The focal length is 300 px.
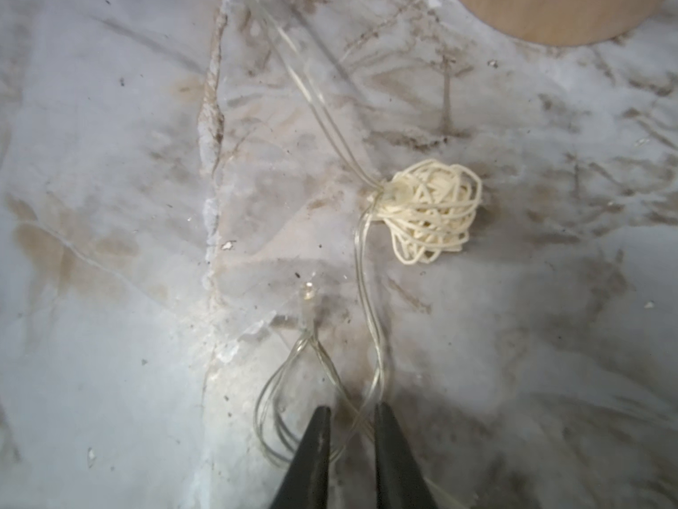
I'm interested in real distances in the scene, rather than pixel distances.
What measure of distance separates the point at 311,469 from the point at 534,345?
84mm

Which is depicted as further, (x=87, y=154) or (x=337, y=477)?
(x=87, y=154)

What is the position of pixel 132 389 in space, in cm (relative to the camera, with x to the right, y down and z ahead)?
(-7.2, 4.4, 11.0)

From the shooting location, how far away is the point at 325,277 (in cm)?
11.1

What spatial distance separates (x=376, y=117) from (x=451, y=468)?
0.398 feet

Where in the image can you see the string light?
(433,212)

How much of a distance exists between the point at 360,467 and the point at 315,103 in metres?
0.116

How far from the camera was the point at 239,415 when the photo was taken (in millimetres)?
106

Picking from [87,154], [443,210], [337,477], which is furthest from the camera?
[87,154]

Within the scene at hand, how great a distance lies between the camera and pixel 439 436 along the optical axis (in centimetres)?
10.0

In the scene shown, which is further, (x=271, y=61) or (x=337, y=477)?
(x=271, y=61)

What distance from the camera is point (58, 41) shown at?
13.4 cm

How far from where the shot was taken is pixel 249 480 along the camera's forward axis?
0.102 m

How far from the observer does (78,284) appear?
0.117m

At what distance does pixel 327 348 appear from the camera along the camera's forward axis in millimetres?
107

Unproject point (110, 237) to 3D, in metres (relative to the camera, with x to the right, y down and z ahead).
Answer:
(-0.087, -0.006, 0.119)

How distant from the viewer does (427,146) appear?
0.116m

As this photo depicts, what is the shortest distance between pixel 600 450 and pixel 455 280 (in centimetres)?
6.9
